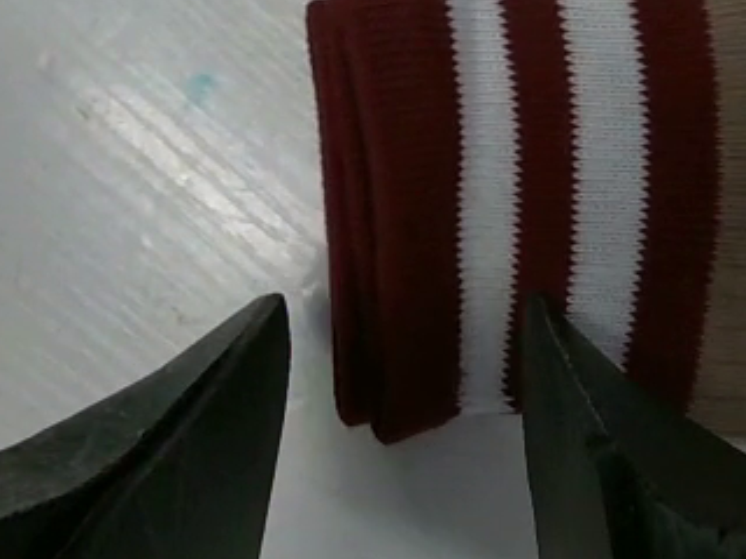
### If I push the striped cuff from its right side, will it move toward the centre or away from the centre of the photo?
toward the centre

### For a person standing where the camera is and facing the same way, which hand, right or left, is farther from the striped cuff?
left

